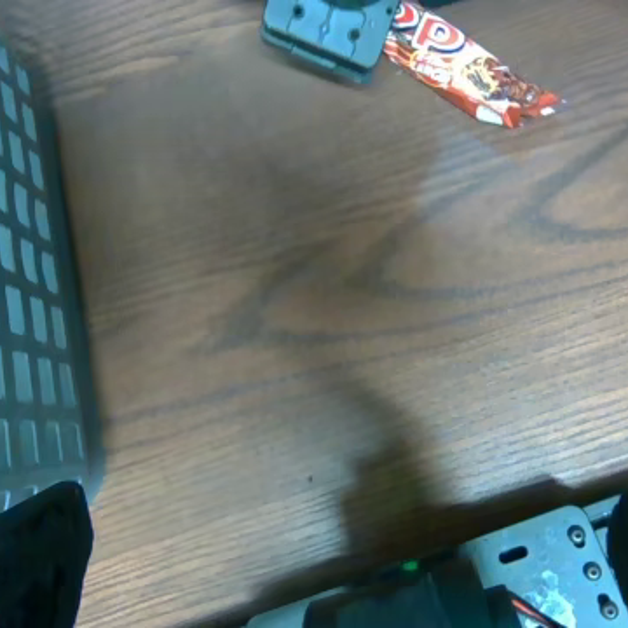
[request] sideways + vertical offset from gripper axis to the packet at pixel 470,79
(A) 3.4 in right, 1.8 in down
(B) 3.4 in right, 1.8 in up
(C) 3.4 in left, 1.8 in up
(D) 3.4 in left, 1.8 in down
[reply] B
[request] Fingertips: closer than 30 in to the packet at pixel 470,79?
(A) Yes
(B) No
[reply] A
